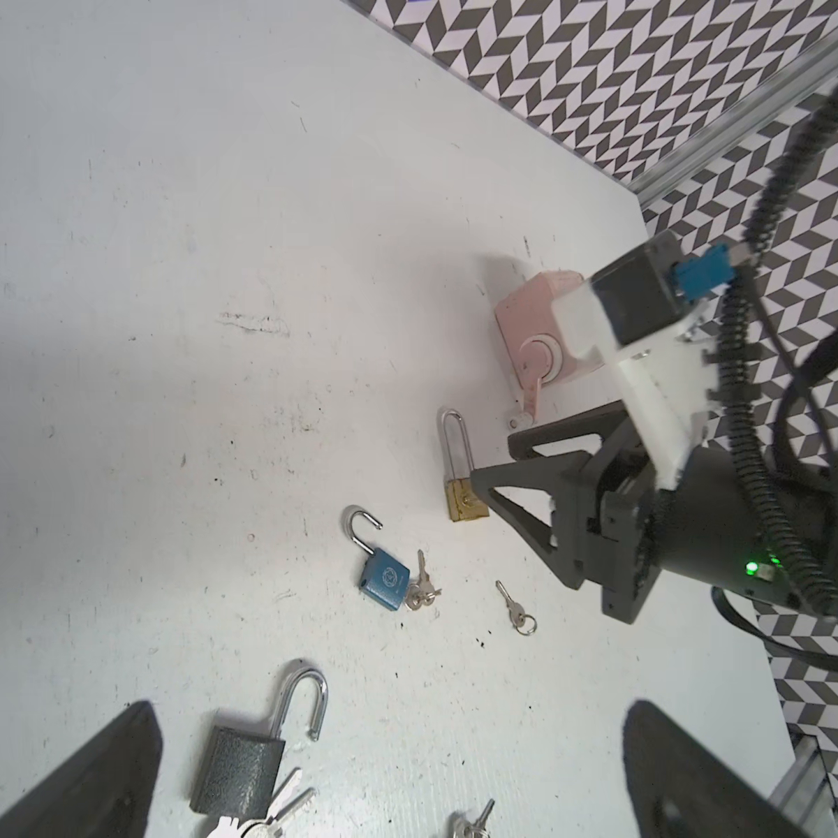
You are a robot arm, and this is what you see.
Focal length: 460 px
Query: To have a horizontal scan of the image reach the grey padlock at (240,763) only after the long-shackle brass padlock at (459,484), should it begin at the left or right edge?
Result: Right
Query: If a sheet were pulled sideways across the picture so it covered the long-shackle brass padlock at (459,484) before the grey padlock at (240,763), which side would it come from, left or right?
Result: Right
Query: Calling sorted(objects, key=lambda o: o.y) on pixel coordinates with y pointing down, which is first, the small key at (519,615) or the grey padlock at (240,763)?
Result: The small key
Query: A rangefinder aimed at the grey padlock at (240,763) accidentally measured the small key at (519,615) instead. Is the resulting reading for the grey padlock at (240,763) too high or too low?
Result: Too high
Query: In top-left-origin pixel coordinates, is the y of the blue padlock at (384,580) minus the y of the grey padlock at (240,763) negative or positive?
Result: Negative
